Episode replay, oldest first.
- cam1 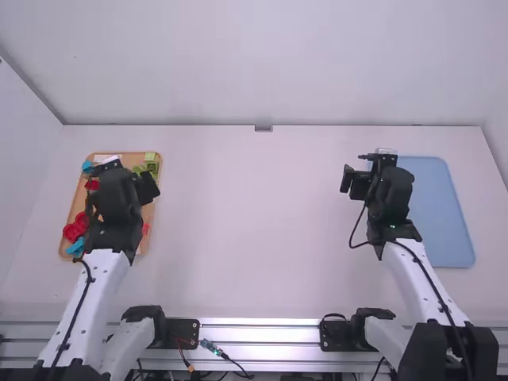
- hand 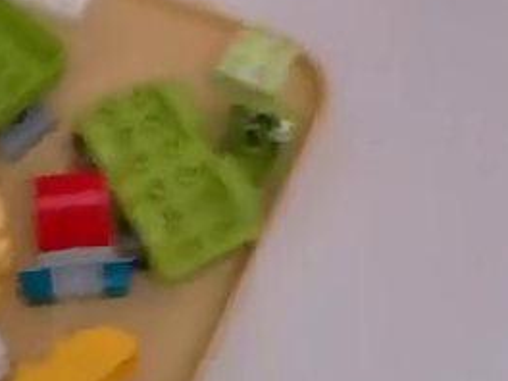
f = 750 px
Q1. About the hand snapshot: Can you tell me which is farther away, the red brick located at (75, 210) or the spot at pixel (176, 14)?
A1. the spot at pixel (176, 14)

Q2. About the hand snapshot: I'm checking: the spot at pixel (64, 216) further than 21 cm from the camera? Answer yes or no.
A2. yes

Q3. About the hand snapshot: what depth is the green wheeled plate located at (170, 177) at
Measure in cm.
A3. about 34.0 cm

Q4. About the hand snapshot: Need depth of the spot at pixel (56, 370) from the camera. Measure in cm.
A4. about 28.9 cm

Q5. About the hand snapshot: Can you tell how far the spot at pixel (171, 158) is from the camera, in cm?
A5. about 34.4 cm

